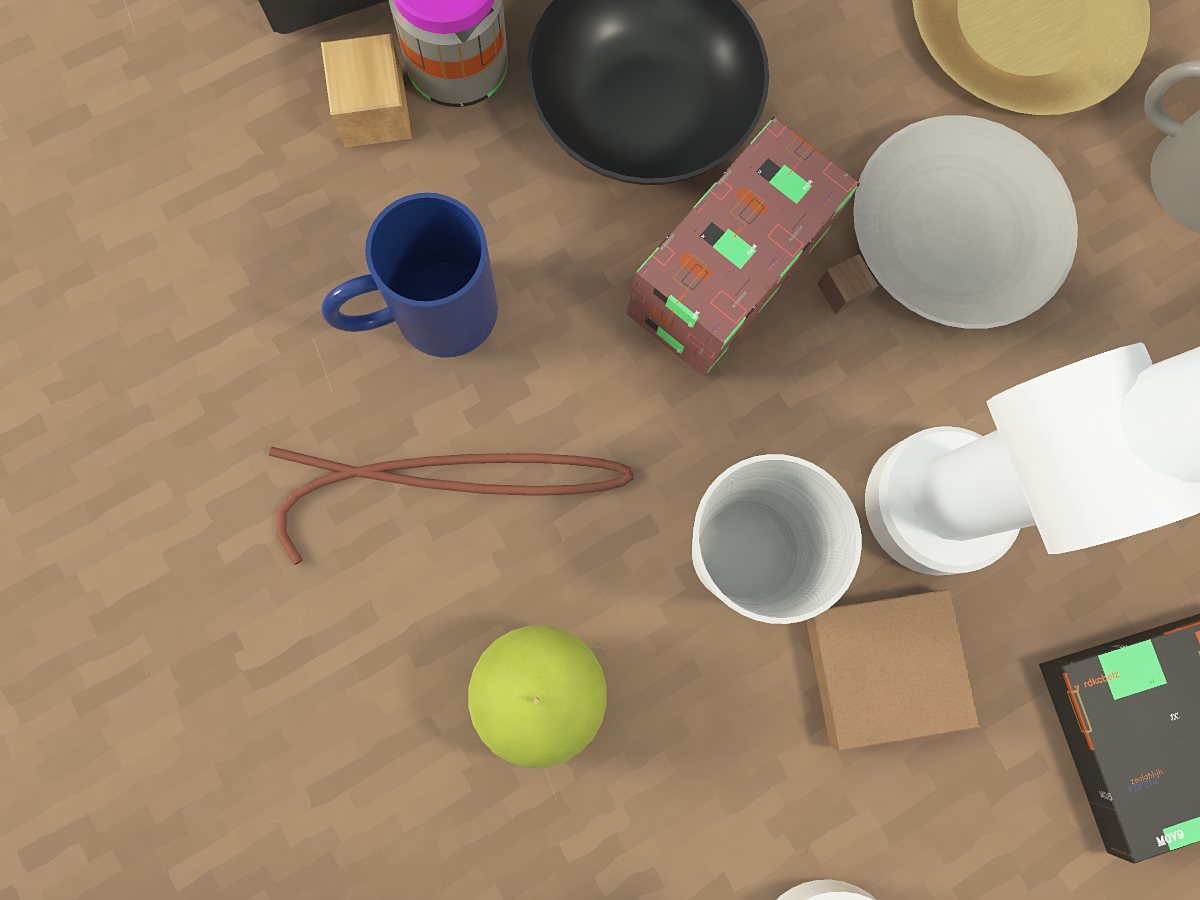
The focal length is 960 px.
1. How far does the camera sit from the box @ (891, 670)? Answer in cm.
57.5 cm
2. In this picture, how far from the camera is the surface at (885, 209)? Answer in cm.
64.5 cm
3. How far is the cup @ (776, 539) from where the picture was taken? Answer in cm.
60.4 cm
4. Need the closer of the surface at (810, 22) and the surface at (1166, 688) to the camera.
the surface at (1166, 688)
